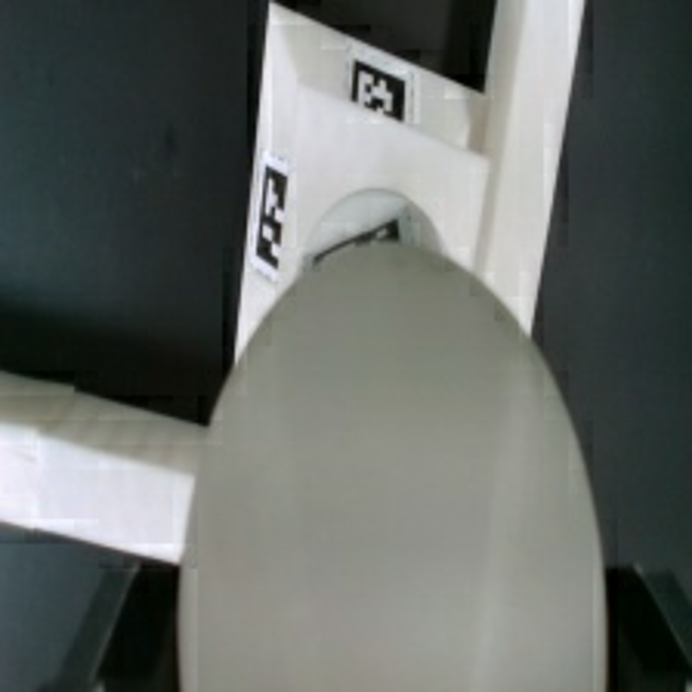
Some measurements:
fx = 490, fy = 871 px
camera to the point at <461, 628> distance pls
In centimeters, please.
about 6.3 cm

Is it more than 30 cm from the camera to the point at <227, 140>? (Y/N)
N

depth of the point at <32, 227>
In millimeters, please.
about 189 mm

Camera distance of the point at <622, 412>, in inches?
about 8.7 in

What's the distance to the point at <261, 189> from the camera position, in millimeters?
about 182 mm

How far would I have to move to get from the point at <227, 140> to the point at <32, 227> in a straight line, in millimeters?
about 77 mm

